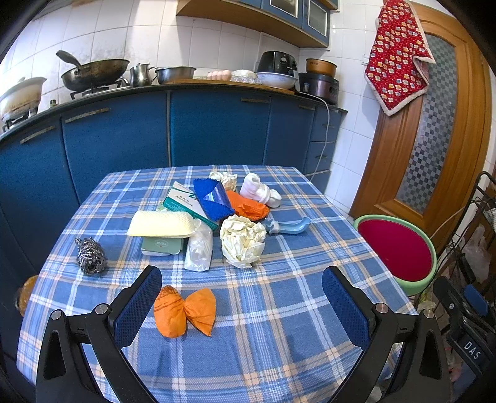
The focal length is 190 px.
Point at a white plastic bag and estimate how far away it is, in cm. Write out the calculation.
Pixel: (200, 244)
Opposite edges: (187, 243), (212, 248)
Apparent size = √((212 - 187)² + (248 - 243)²) = 25 px
Physical size ≈ 3.2 cm
Depth = focal length · physical size / apparent size = 190 · 3.2 / 25 = 24.3 cm
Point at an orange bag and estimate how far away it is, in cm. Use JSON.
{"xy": [171, 311], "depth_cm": 15.6}
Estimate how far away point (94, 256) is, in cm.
18.3
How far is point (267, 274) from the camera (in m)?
0.23
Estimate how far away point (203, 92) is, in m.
0.58
